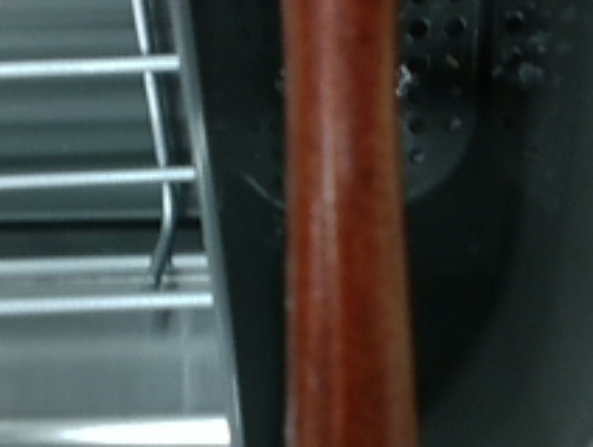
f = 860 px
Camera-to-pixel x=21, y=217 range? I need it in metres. I'd say 0.25 m.
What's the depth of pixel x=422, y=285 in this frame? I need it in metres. 0.19 m, roughly.
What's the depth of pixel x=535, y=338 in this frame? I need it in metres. Close to 0.15 m.
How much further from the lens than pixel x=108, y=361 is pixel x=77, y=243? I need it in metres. by 0.04 m
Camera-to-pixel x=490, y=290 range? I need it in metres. Close to 0.17 m.
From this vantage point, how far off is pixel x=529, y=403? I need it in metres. It's 0.14 m away.
